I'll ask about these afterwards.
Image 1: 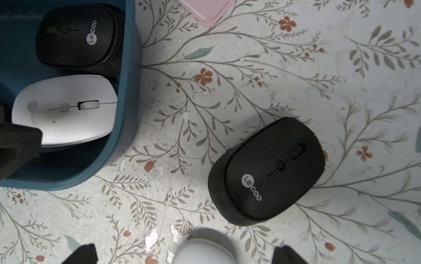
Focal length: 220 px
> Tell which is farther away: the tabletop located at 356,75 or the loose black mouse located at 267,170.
tabletop
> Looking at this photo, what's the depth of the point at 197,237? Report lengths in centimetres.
19.6
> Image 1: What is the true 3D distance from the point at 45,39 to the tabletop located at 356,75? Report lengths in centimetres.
28.5
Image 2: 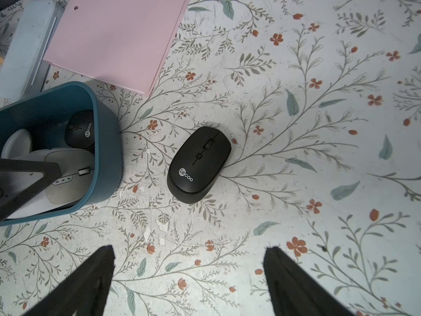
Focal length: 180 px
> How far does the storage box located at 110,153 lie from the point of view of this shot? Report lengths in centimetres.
22.2
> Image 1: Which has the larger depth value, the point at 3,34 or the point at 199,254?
point at 3,34
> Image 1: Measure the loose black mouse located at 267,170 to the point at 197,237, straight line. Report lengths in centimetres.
8.5
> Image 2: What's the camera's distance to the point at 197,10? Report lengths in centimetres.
28.6
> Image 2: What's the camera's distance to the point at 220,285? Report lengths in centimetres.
21.7
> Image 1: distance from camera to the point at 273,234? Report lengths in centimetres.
19.8
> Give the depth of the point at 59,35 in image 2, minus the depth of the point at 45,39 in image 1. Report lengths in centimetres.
12.0
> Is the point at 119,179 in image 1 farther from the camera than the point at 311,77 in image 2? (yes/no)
no
